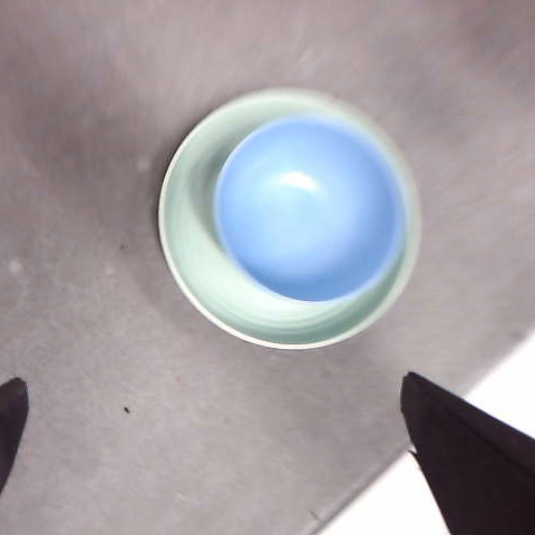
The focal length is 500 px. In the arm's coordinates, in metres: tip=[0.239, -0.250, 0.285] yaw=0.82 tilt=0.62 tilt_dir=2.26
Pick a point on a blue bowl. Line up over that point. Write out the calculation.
Blue bowl: pixel (309, 205)
Going straight down, the gripper lands at: (187, 396)
Gap right in the image ~ 0.095 m
Gap up in the image ~ 0.149 m
Image right, in the arm's axes = (cos(yaw), sin(yaw)) = (cos(0.82), sin(0.82)) = (0.682, 0.731)
Image up, in the arm's axes = (-sin(yaw), cos(yaw)) = (-0.731, 0.682)
Move = gap right * image right + gap up * image up = 0.095 * (0.682, 0.731) + 0.149 * (-0.731, 0.682) = (-0.044, 0.171) m
Goal = tip + move = (0.239, -0.250) + (-0.044, 0.171) = (0.195, -0.079) m
Length of the move = sqrt((-0.044)**2 + 0.171**2) = 0.177 m
Lined up to begin with (within 0.02 m)? 0.177 >= 0.02, so no
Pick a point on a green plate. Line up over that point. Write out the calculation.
Green plate: pixel (256, 314)
Going straight down, the gripper lands at: (187, 396)
Gap right in the image ~ 0.052 m
Gap up in the image ~ 0.061 m
Image right, in the arm's axes = (cos(yaw), sin(yaw)) = (cos(0.82), sin(0.82)) = (0.682, 0.731)
Image up, in the arm's axes = (-sin(yaw), cos(yaw)) = (-0.731, 0.682)
Move = gap right * image right + gap up * image up = 0.052 * (0.682, 0.731) + 0.061 * (-0.731, 0.682) = (-0.009, 0.080) m
Goal = tip + move = (0.239, -0.250) + (-0.009, 0.080) = (0.230, -0.170) m
Length of the move = sqrt((-0.009)**2 + 0.080**2) = 0.081 m
Lined up to begin with (within 0.02 m)? 0.081 >= 0.02, so no
